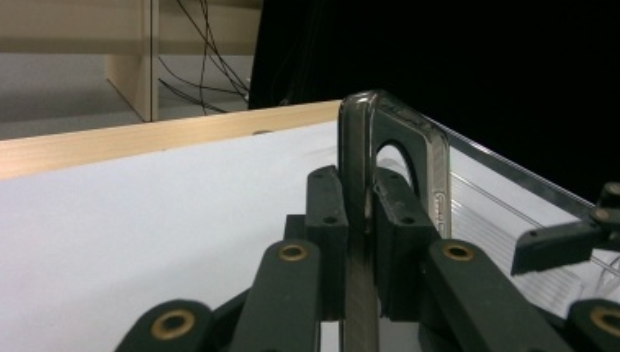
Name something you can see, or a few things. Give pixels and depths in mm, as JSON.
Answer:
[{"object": "case", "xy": [362, 221], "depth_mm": 96}]

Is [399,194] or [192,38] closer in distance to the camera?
[399,194]

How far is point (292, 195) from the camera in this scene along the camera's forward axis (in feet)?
1.16

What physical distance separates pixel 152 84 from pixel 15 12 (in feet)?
1.69

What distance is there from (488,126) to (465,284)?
96.9 cm

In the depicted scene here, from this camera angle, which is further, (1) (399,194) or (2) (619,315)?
(1) (399,194)

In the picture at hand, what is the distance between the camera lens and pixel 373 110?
4.32 inches

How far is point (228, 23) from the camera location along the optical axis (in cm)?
165.0

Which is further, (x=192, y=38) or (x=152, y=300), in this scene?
(x=192, y=38)

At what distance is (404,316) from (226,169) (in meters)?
0.30

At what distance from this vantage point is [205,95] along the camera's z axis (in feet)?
6.61

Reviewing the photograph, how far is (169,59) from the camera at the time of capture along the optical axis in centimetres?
202.2

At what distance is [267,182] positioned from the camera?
36.1 centimetres

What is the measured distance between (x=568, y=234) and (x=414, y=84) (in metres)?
1.00

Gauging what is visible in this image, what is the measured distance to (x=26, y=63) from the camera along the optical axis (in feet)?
6.23

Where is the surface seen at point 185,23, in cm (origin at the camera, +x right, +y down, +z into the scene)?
(-53.6, -65.9, 153.9)

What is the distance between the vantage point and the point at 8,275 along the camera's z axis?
220 mm

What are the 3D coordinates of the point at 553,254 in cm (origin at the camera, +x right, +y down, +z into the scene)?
(11.3, 3.6, 16.0)
